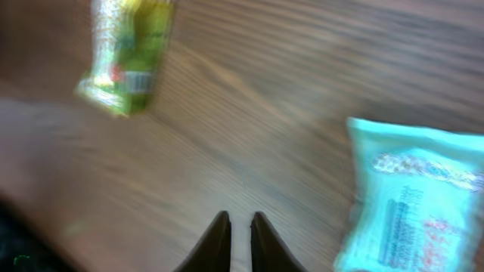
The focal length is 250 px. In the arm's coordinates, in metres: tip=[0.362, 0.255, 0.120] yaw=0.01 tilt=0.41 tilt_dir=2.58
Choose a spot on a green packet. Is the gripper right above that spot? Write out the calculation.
Green packet: pixel (131, 23)
Going straight down, the gripper lands at: (292, 146)
Offset right in the picture ≈ -0.130 m
Offset up in the picture ≈ 0.102 m
Picture right, in the arm's axes = (cos(yaw), sin(yaw)) = (cos(0.01), sin(0.01)) = (1.000, 0.010)
Picture up, in the arm's axes = (-sin(yaw), cos(yaw)) = (-0.010, 1.000)
Move = offset right × picture right + offset up × picture up = -0.130 × (1.000, 0.010) + 0.102 × (-0.010, 1.000) = (-0.131, 0.101) m
Target = tip + move = (0.362, 0.255) + (-0.131, 0.101) = (0.231, 0.356) m
Distance to move = √((-0.131)² + 0.101²) = 0.165 m
Lined up (within 0.02 m)? 0.165 ≥ 0.02, so no
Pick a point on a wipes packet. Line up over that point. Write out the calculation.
Wipes packet: pixel (416, 189)
Going straight down, the gripper lands at: (292, 146)
Offset right in the picture ≈ 0.089 m
Offset up in the picture ≈ -0.018 m
Picture right, in the arm's axes = (cos(yaw), sin(yaw)) = (cos(0.01), sin(0.01)) = (1.000, 0.010)
Picture up, in the arm's axes = (-sin(yaw), cos(yaw)) = (-0.010, 1.000)
Move = offset right × picture right + offset up × picture up = 0.089 × (1.000, 0.010) + (-0.018) × (-0.010, 1.000) = (0.089, -0.017) m
Target = tip + move = (0.362, 0.255) + (0.089, -0.017) = (0.451, 0.238) m
Distance to move = √(0.089² + (-0.017)²) = 0.091 m
Lined up to begin with (within 0.02 m)? 0.091 ≥ 0.02, so no
